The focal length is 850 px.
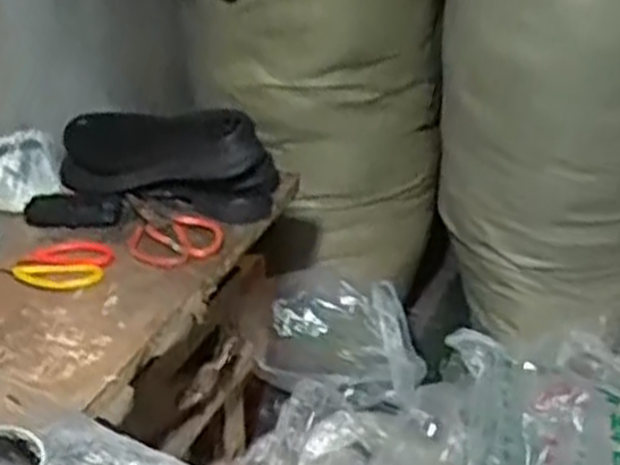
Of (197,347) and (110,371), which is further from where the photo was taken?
(197,347)

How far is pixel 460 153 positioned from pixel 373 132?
161mm

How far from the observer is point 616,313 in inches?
58.03

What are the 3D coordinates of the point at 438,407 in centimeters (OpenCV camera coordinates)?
(19.4, 26.6, 128.2)

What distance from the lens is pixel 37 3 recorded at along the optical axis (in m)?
1.24

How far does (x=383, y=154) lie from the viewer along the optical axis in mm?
1507

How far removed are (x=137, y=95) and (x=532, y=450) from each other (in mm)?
869

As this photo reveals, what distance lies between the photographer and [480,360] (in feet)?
3.99

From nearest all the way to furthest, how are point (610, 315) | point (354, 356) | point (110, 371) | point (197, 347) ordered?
point (110, 371) → point (197, 347) → point (354, 356) → point (610, 315)

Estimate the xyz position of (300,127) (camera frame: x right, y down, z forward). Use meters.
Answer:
(-0.015, -0.179, 1.443)

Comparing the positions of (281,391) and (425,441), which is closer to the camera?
(425,441)

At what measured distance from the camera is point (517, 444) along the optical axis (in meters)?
1.15

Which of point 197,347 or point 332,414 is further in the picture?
point 332,414

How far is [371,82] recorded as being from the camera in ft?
4.70

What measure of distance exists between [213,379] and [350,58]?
600 millimetres

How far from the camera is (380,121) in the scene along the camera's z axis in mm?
1476

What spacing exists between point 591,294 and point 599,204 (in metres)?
0.17

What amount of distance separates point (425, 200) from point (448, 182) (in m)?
0.06

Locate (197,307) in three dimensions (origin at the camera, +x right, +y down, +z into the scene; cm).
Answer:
(-12.4, 8.3, 93.7)

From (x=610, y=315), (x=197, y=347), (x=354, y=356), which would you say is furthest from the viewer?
(x=610, y=315)

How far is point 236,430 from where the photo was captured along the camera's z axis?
1236 mm

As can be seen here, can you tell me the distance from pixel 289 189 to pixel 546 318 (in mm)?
612

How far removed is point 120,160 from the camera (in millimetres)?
1170
